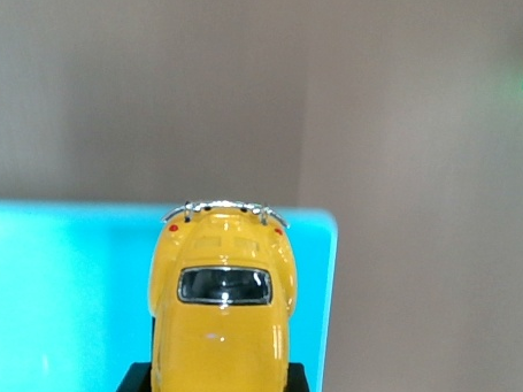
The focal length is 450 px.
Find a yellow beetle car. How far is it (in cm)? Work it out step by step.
Pixel: (223, 271)
Endpoints: (153, 344), (288, 348)
Apparent size = sqrt((288 - 153)^2 + (348 - 344)^2) = 135 px
Real size ≈ 3.9 cm
Depth = focal length * real size / apparent size = 450 * 3.9 / 135 = 13.0 cm
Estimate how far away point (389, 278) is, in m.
0.41
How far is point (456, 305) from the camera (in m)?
0.45
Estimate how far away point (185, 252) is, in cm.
13.1
